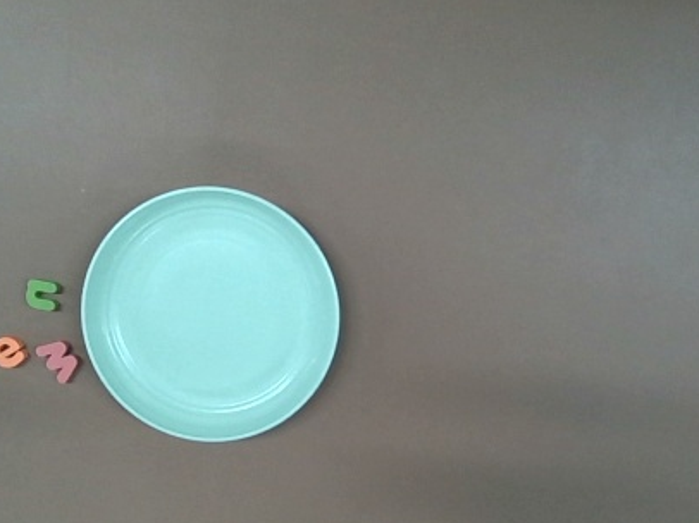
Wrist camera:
Q1. i need the depth for the green plate
Use cm.
A1. approximately 53.0 cm

Q2. the green plate, width
Use cm.
A2. approximately 19.9 cm

Q3. The brown counter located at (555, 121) is how far from the green plate located at (210, 313)? Use cm.
A3. approximately 30.0 cm

